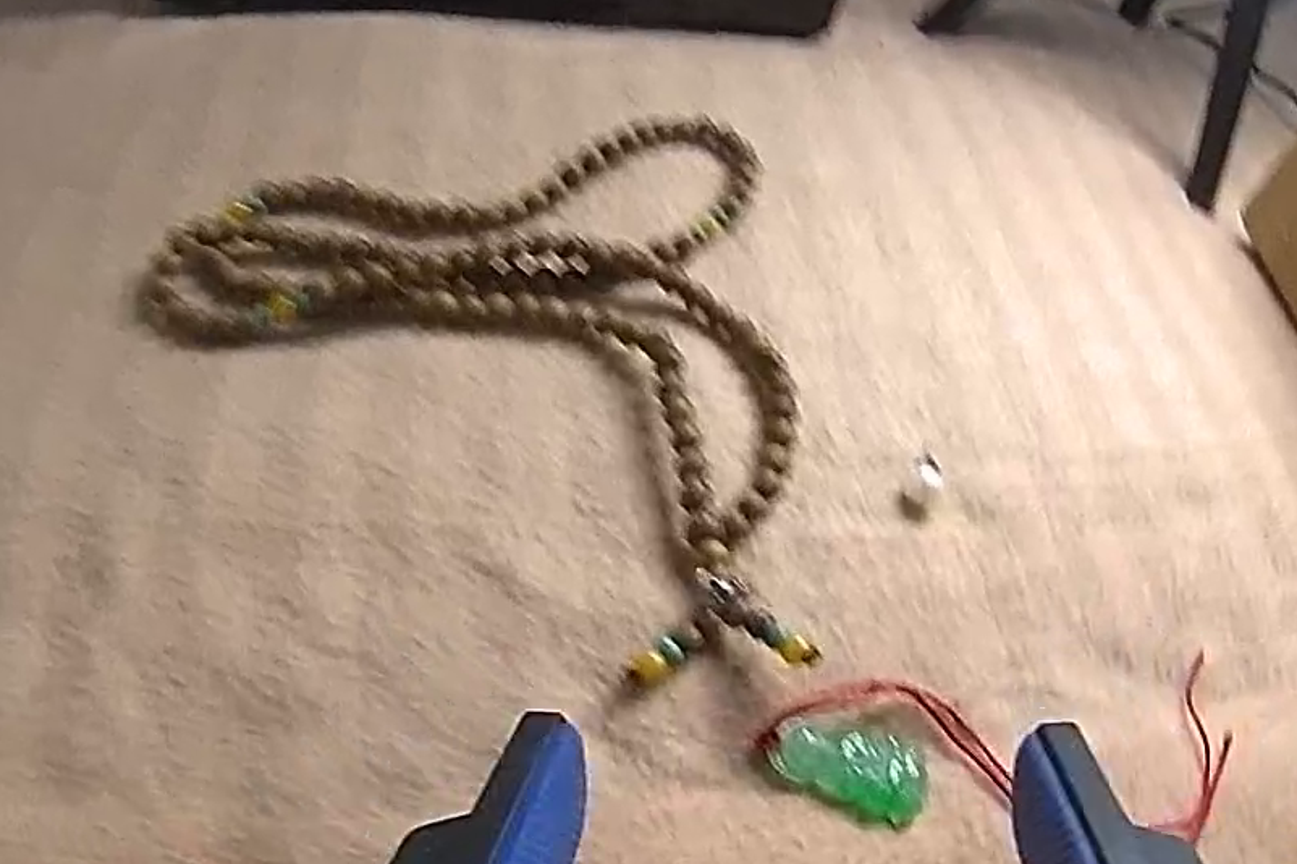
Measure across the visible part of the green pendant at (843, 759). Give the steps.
True size ≈ 3.0 cm
Endpoints: (783, 730), (925, 800)
Apparent size = √((925 - 783)² + (800 - 730)²) = 158 px
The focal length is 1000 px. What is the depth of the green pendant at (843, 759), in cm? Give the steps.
Distance = focal length · true size / apparent size = 1000 · 3.0 / 158 = 19.0 cm
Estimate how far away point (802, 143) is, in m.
0.28
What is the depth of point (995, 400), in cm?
24.1
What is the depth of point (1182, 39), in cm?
41.1
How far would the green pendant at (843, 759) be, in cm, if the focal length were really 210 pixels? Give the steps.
Distance = focal length · true size / apparent size = 210 · 3.0 / 158 = 4.0 cm
